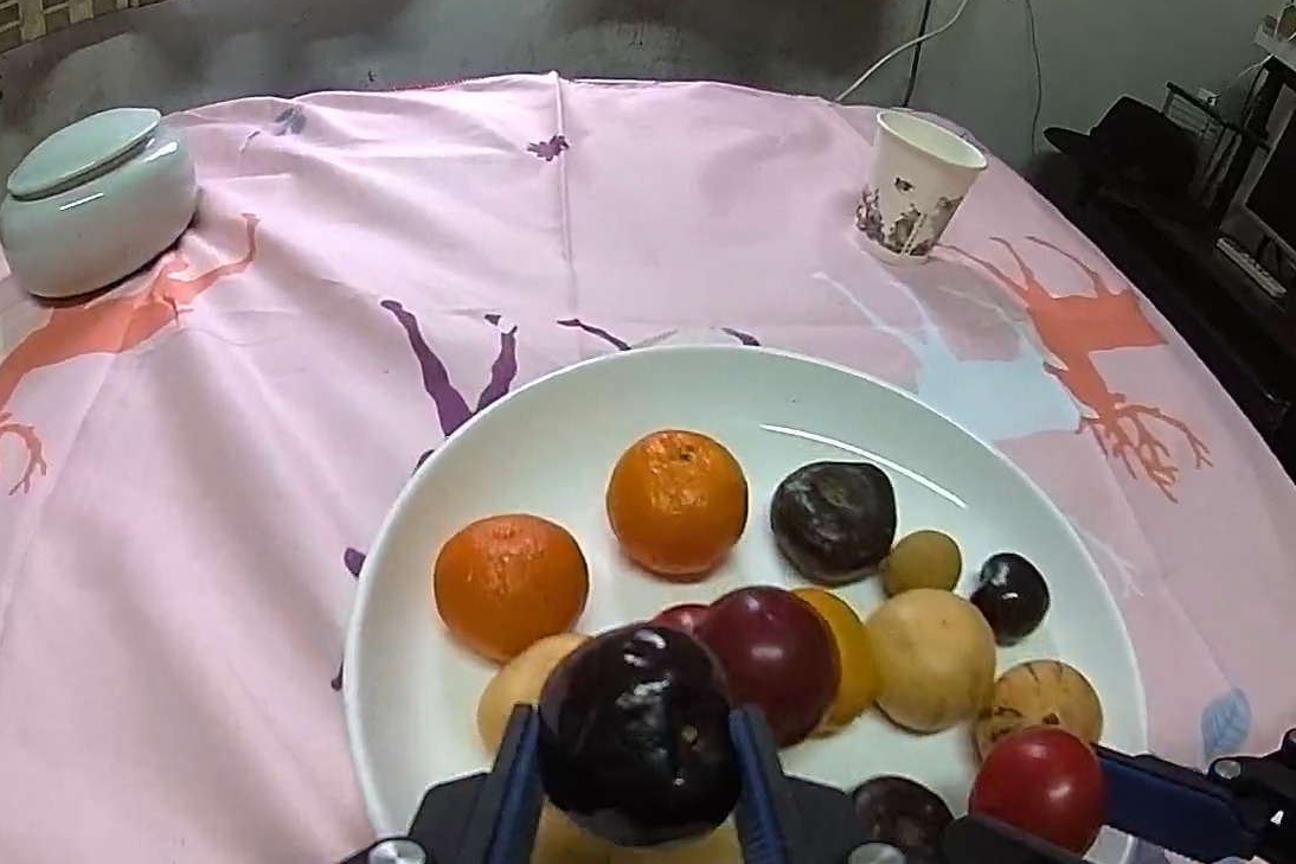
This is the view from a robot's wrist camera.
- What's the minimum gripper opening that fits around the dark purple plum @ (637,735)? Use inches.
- Around 1.2 inches, I'd say.
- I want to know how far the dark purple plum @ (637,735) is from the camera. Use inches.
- About 4.1 inches.
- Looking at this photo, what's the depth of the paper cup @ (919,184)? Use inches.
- About 14.4 inches.
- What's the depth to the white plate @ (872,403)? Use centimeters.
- I'd estimate 28.0 centimeters.
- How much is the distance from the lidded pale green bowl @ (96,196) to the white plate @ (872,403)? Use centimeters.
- The distance is about 42.1 centimeters.
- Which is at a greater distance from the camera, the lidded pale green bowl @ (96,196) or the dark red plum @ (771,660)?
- The lidded pale green bowl is farther.
